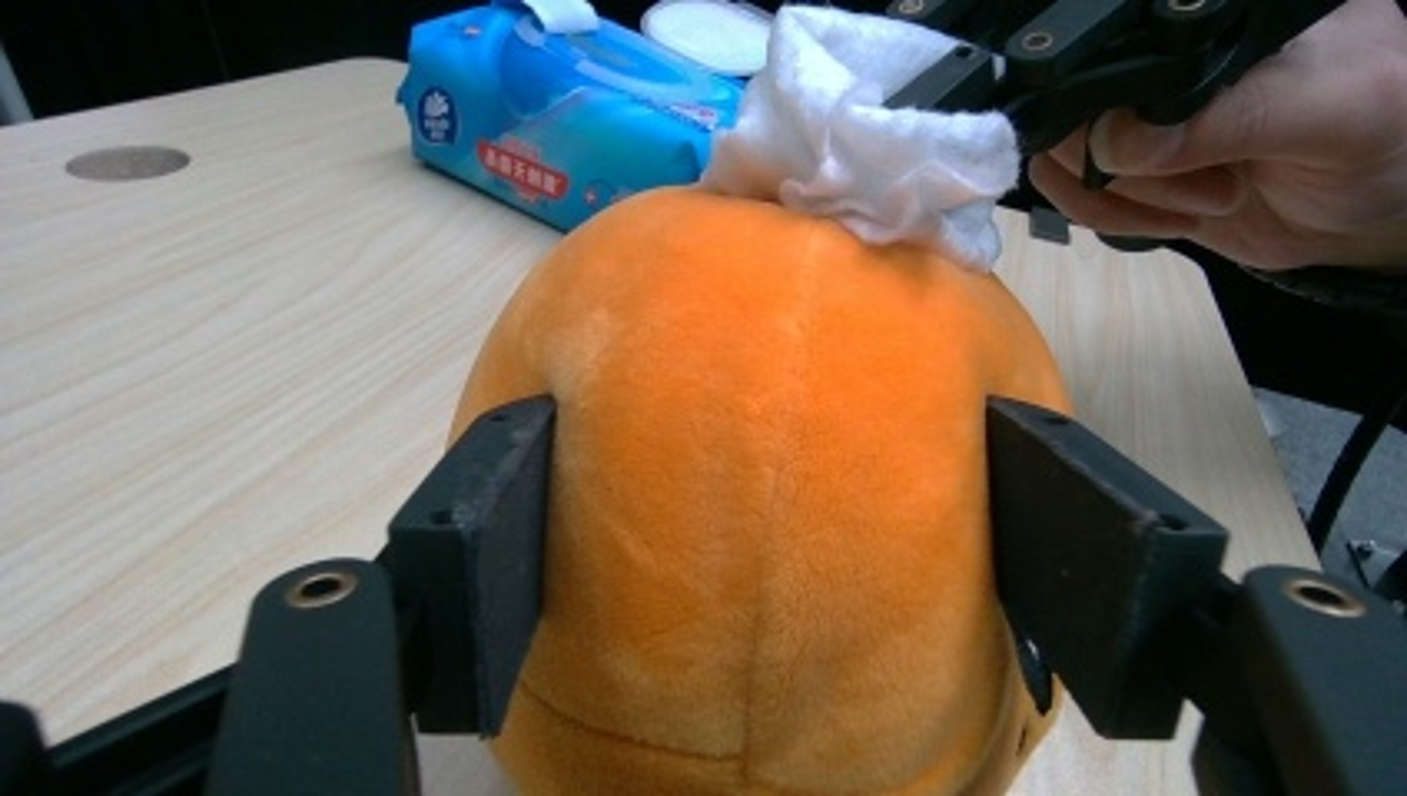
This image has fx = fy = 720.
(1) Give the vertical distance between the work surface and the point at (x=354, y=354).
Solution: ~0.000 m
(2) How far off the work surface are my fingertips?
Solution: ~0.076 m
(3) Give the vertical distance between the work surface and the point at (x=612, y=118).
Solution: ~0.060 m
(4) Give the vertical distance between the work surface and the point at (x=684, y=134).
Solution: ~0.062 m
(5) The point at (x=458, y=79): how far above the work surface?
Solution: ~0.053 m
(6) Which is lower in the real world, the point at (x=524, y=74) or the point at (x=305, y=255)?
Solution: the point at (x=305, y=255)
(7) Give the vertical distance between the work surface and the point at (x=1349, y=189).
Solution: ~0.106 m
